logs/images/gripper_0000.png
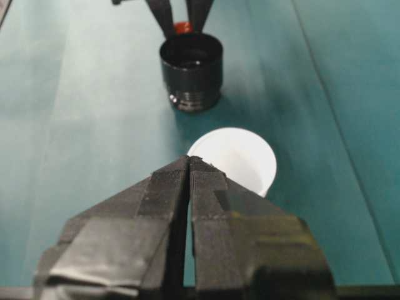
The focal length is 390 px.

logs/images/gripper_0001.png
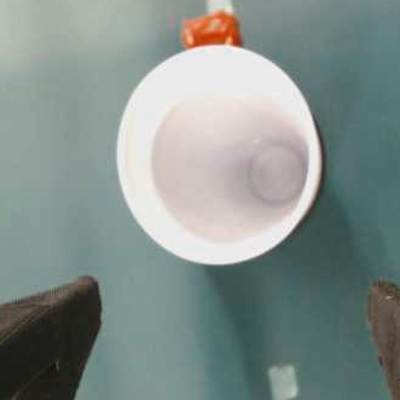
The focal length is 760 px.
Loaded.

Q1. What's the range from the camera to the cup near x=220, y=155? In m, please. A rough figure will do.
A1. 0.33 metres

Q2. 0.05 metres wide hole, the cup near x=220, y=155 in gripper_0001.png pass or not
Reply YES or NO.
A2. NO

